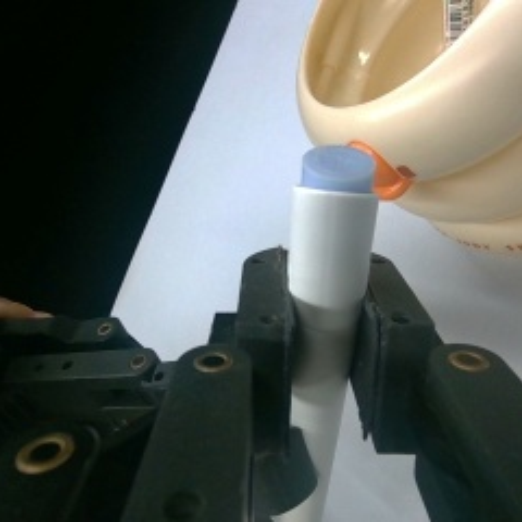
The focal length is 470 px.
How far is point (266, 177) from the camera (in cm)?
35.4
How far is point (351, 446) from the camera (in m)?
0.215
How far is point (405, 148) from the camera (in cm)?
12.0
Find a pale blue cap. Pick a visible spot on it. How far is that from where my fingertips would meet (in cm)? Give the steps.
Where the fingertips would meet: at (310, 296), depth ≈ 11.2 cm
Pale blue cap: at (336, 172), depth ≈ 7.9 cm
Ahead = object depth - fingertip depth = 7.9 - 11.2 = -3.3 cm
Right of the fingertips ≈ 0.2 cm
Down from the fingertips ≈ -2.3 cm
Total distance = sqrt(ahead^2 + right^2 + down^2) = sqrt((-3.3)^2 + 0.2^2 + (-2.3)^2) = 4.0 cm
